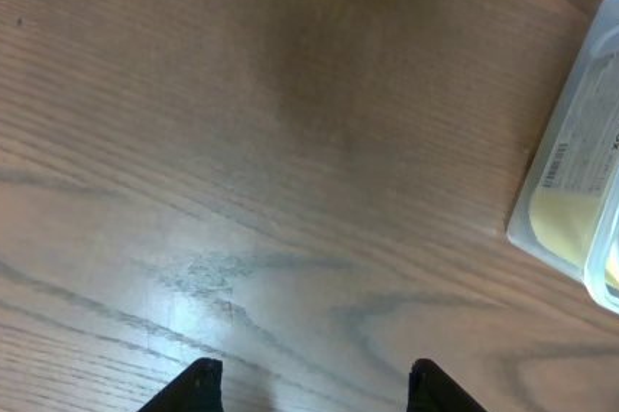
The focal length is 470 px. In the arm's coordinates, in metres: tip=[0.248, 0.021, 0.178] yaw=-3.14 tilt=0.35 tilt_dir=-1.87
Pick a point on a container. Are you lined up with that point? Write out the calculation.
Container: at (592, 145)
Spot straight below the gripper: (270, 237)
Offset right in the picture ≈ 0.155 m
Offset up in the picture ≈ 0.055 m
Picture right, in the arm's axes = (cos(yaw), sin(yaw)) = (cos(-3.14), sin(-3.14)) = (-1.000, -0.002)
Picture up, in the arm's axes = (-sin(yaw), cos(yaw)) = (0.002, -1.000)
Move = offset right * picture right + offset up * picture up = 0.155 * (-1.000, -0.002) + 0.055 * (0.002, -1.000) = (-0.155, -0.055) m
Goal = tip + move = (0.248, 0.021) + (-0.155, -0.055) = (0.093, -0.034) m
Length of the move = sqrt((-0.155)^2 + (-0.055)^2) = 0.164 m
Lined up (within 0.02 m)? 0.164 >= 0.02, so no
